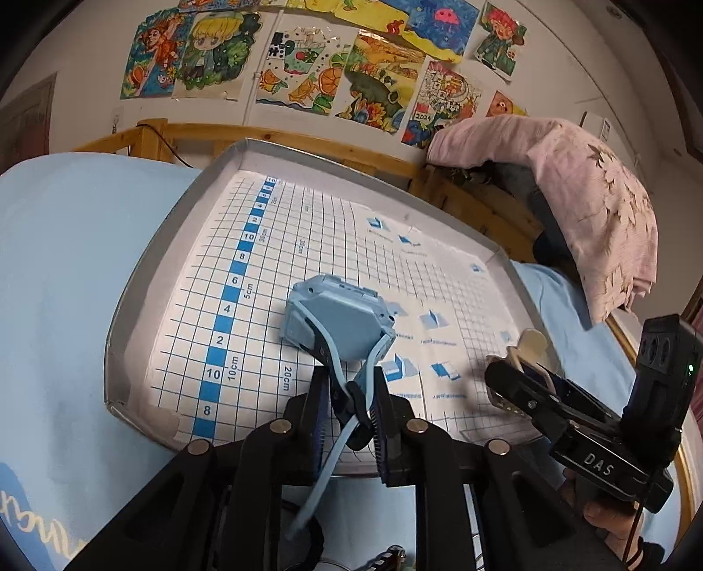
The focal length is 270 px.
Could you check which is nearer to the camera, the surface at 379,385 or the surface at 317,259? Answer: The surface at 379,385.
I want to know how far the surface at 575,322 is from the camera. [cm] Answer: 30.6 cm.
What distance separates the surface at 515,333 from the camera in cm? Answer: 27.1 cm.
